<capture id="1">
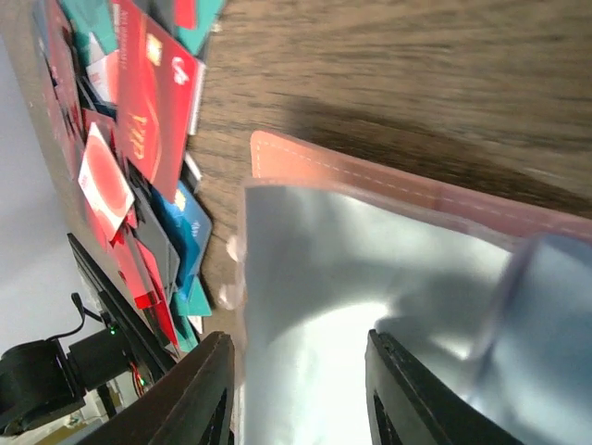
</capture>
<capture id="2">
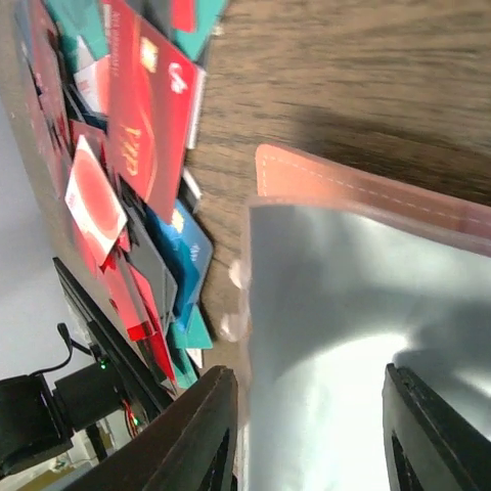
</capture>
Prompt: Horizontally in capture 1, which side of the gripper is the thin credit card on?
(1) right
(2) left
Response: (2) left

